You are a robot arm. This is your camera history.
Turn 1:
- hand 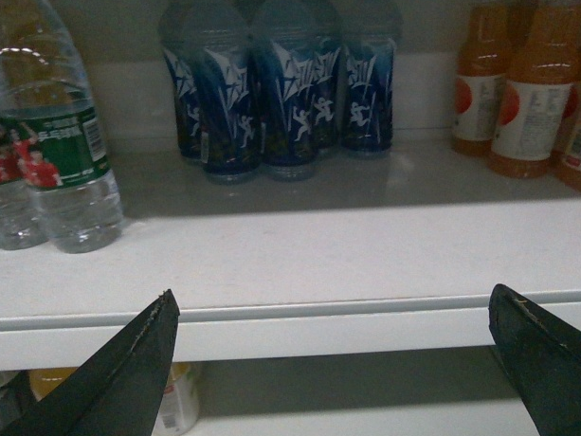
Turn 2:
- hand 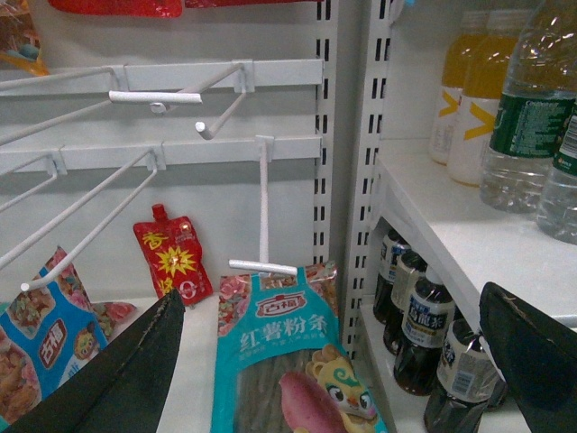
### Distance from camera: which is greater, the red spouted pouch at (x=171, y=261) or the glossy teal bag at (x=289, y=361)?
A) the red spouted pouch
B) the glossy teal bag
A

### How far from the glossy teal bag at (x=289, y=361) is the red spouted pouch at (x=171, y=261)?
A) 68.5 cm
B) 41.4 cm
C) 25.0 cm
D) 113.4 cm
C

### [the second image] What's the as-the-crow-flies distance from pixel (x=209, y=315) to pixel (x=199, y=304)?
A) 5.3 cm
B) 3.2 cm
B

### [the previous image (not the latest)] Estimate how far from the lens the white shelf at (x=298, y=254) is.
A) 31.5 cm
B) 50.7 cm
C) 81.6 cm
A

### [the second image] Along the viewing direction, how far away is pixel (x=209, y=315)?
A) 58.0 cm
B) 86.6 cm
A

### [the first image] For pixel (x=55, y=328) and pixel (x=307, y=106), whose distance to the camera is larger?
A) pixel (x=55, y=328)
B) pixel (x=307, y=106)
B

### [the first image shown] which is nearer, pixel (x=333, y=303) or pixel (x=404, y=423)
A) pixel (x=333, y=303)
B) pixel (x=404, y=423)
A

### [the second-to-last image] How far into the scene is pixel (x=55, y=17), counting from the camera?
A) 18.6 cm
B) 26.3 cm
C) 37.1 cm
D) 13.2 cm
B

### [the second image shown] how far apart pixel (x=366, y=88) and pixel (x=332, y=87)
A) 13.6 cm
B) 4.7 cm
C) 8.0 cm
B

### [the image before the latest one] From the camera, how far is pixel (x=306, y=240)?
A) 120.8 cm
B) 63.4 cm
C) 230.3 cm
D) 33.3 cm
D

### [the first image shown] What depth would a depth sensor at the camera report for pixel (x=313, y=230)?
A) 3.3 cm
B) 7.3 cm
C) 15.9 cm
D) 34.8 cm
D

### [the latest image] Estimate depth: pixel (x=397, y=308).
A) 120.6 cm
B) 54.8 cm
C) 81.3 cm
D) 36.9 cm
B

